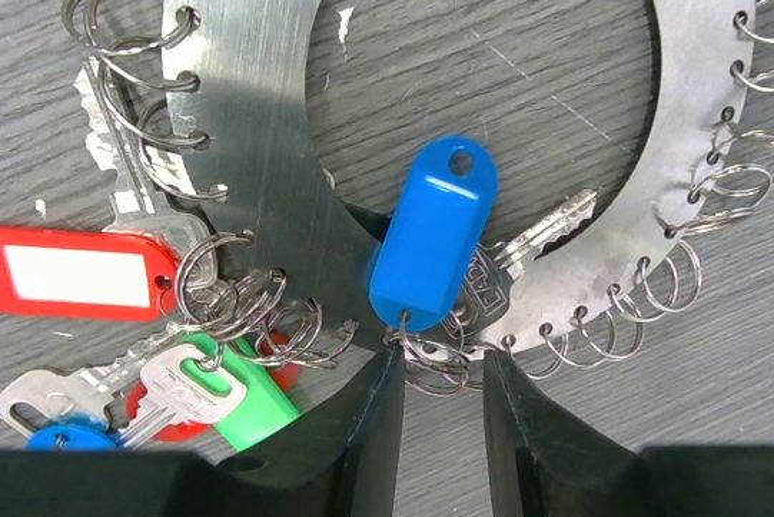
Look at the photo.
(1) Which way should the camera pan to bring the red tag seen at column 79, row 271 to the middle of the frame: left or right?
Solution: left
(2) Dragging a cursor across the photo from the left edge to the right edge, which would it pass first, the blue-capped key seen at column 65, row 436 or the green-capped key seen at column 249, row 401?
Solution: the blue-capped key
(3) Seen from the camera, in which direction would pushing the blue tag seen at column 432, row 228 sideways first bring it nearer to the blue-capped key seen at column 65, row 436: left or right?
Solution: left
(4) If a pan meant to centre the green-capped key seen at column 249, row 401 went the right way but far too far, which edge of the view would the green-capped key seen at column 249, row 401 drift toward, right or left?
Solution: right
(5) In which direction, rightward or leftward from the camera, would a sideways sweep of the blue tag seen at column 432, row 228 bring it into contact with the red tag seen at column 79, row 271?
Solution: leftward
